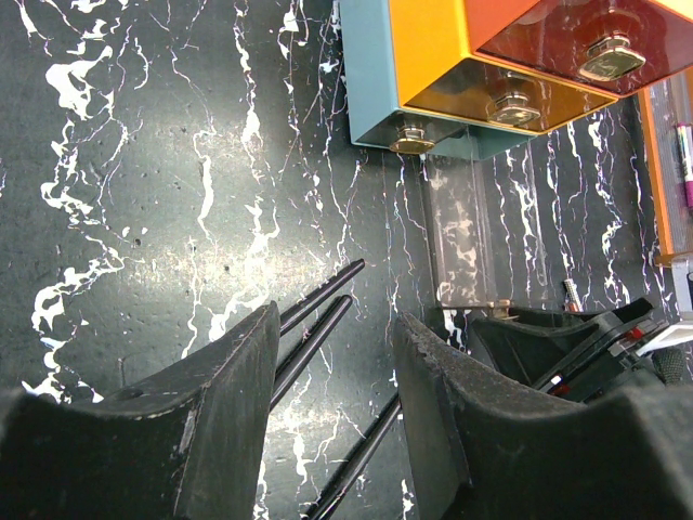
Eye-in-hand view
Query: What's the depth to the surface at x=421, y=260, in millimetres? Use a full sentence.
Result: The z-distance from the camera to the surface at x=421, y=260 is 403 mm.
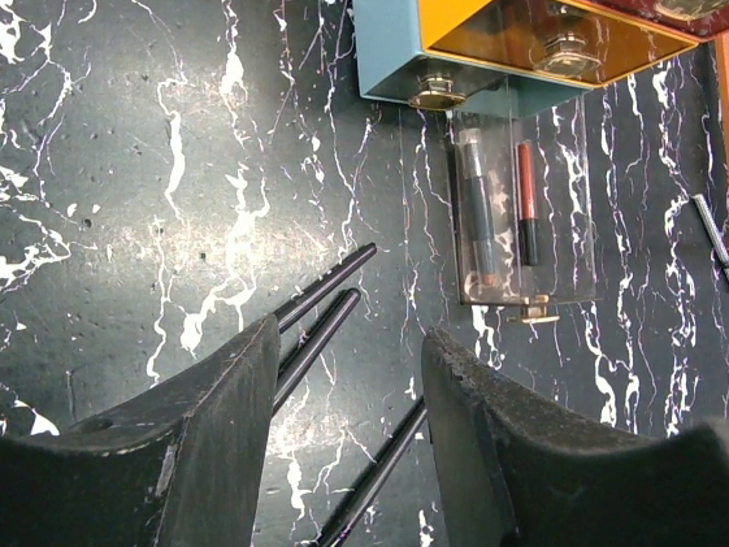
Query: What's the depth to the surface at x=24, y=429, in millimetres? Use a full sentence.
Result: The z-distance from the camera to the surface at x=24, y=429 is 248 mm.
